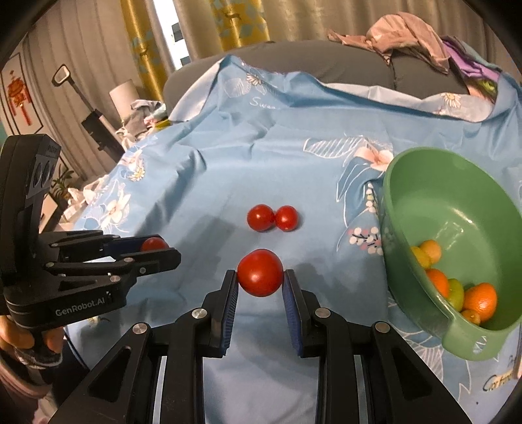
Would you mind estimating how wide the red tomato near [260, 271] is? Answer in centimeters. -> Roughly 3 centimeters.
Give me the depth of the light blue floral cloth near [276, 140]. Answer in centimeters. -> Roughly 30 centimeters.
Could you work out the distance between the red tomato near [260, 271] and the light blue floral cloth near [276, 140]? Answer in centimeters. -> Roughly 25 centimeters.
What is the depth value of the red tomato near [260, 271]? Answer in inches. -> Roughly 4 inches.
